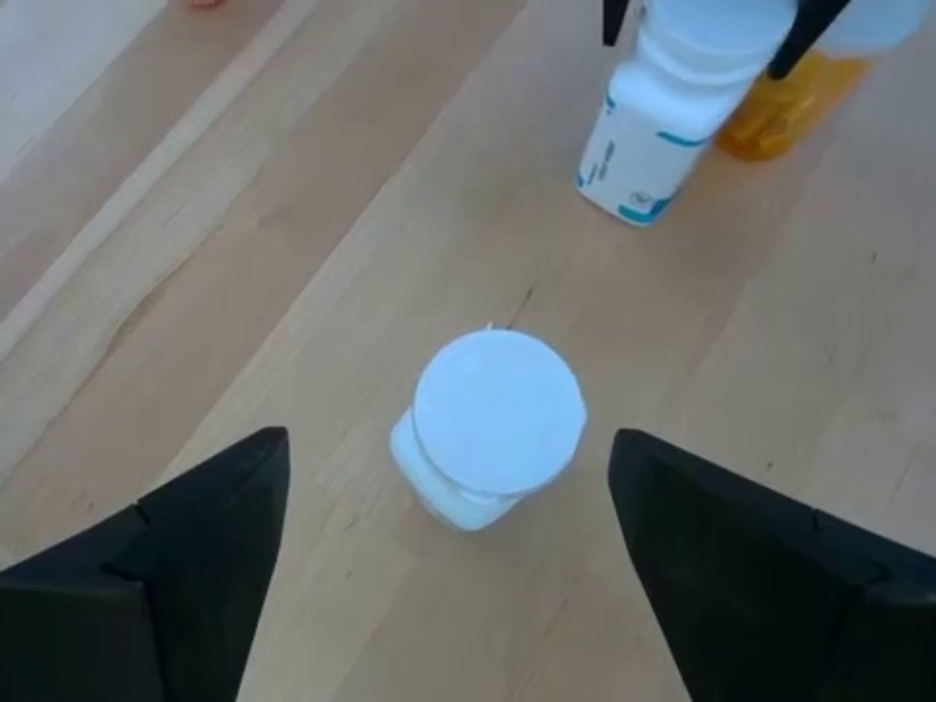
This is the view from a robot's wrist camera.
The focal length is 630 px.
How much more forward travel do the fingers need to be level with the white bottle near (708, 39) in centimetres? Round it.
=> About 10 cm along the axis.
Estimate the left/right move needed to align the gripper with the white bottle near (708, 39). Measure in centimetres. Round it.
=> Close to 8 cm to the right.
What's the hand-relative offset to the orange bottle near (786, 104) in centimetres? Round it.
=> Go 13 cm to the right, 6 cm up and 15 cm forward.
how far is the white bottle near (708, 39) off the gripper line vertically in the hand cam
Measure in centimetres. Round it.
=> Estimate: 8 cm up.
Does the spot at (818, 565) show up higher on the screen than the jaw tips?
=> No.
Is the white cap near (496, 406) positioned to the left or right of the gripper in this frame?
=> Right!
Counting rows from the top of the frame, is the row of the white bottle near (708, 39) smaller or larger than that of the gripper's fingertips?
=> The row number is smaller for the white bottle near (708, 39).
